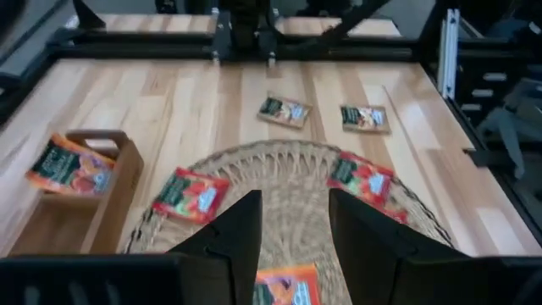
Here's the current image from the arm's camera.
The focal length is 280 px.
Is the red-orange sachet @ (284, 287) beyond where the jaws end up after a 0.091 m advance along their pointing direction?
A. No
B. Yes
B
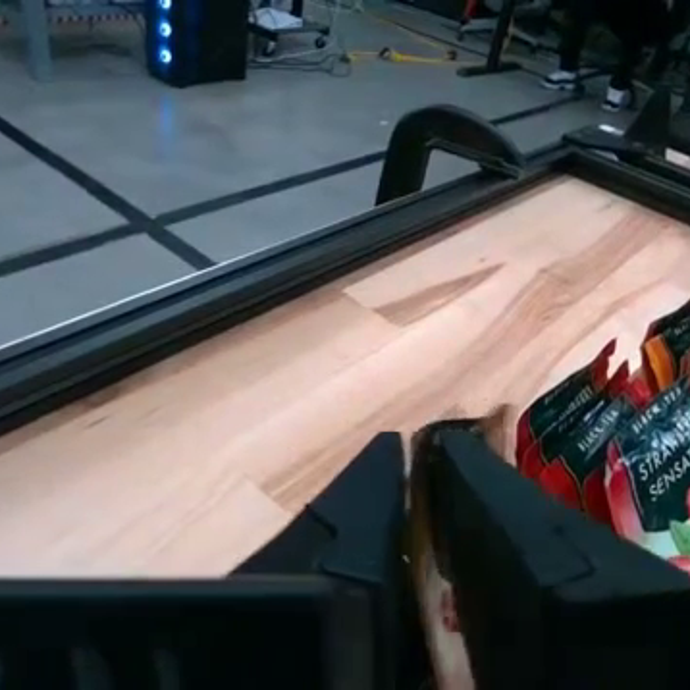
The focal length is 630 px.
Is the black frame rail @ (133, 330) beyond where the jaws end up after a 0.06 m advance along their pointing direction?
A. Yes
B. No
A
